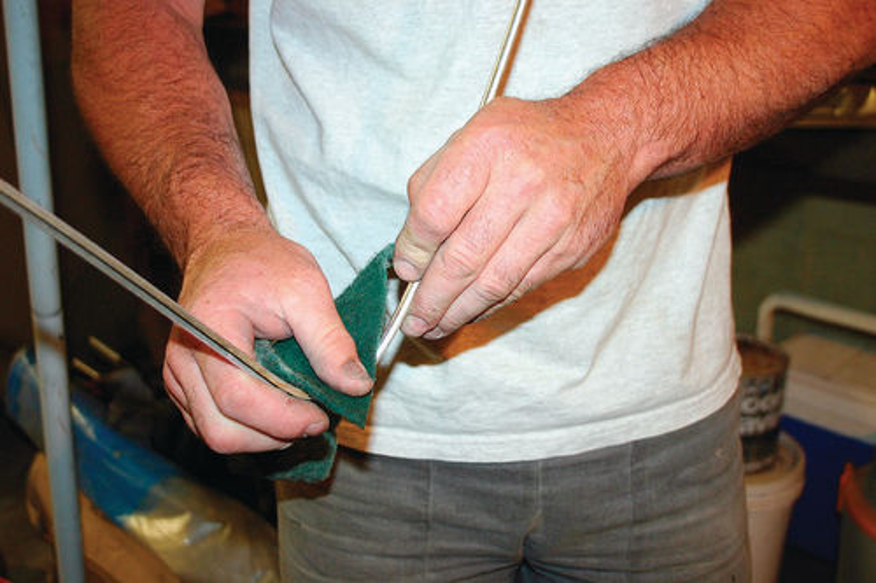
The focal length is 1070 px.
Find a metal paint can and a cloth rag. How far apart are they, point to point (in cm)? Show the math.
Metal paint can: at (761, 400), depth: about 138.5 cm
Cloth rag: at (303, 375), depth: about 68.3 cm
Difference across the image: about 51.0 cm
Depth difference = 138.5 - 68.3 = 70.2 cm
Distance = sqrt(difference across the image^2 + depth difference^2) = sqrt(51.0^2 + 70.2^2) = 86.8 cm
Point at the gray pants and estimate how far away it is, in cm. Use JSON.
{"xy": [528, 515], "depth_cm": 82.8}
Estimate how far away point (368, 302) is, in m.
0.695
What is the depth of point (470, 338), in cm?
79.1
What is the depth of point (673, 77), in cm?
68.0
